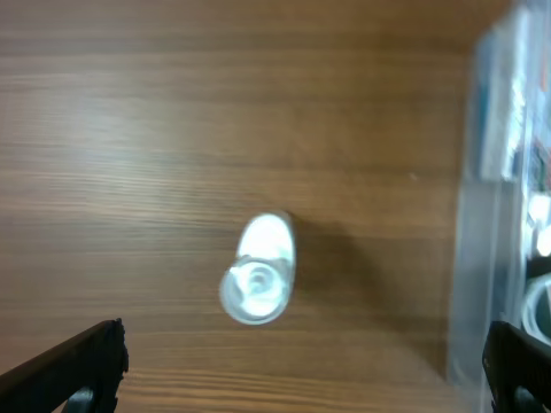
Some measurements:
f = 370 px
How far does the camera sit from the container at (478,242), in m?
0.292
Depth comparison between the bottle at (258,272) and pixel (390,244): which is farther?
pixel (390,244)
Camera distance of pixel (431,98), in m?
0.294
Need the closer of pixel (511,157) and pixel (125,20) to the camera.
pixel (511,157)
For this image, determine the depth of pixel (223,310). In m, please.
0.308
Estimate depth: pixel (431,310). In m, please.
0.296
What's the camera's distance to pixel (161,176), in m?
0.310
